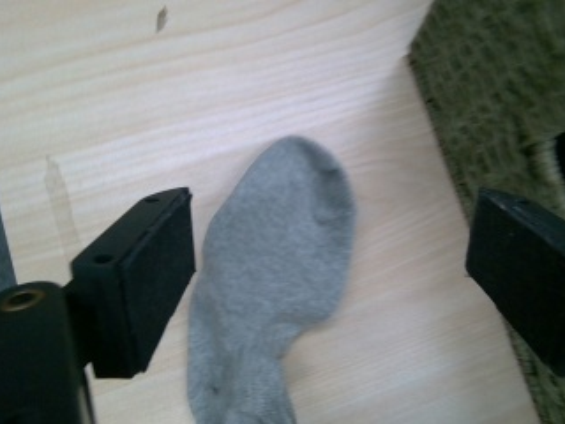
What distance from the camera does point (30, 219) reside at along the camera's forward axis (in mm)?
214

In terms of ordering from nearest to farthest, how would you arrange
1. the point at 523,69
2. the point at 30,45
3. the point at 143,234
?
the point at 143,234
the point at 523,69
the point at 30,45

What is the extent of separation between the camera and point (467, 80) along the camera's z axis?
0.583 feet

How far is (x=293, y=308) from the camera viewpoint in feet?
0.676

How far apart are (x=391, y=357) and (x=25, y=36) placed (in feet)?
0.906

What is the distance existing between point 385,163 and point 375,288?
72 millimetres

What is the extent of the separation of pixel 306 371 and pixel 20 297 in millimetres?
159

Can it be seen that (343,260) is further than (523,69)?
Yes

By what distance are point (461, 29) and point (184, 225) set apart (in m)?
0.155

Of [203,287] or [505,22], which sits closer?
[505,22]

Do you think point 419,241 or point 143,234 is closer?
point 143,234

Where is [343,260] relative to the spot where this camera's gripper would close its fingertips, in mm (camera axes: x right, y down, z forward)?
(17, 19, 98)

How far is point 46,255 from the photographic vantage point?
21.0cm

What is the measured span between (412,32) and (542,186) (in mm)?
134

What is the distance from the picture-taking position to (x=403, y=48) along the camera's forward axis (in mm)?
232

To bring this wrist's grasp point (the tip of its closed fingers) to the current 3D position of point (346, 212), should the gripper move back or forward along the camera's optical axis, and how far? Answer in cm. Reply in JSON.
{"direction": "forward", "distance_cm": 10.1}

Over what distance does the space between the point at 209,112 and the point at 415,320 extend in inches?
6.51

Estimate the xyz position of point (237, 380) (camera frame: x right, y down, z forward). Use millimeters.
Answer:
(-23, 88, 201)

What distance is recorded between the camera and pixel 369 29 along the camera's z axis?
233mm

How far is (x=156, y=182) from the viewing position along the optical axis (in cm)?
21.7

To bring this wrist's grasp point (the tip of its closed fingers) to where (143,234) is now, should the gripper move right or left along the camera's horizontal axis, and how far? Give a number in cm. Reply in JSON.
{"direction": "left", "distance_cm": 4.6}

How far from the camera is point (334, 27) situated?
234mm

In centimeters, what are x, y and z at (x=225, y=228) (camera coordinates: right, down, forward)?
(-3.1, 0.9, 21.2)

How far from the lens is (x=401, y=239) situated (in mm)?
213

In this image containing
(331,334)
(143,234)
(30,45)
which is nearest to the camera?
(143,234)

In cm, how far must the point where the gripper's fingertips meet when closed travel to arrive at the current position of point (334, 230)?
10.1

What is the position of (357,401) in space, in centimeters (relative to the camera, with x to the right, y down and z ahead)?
(4.0, 10.0, 19.9)
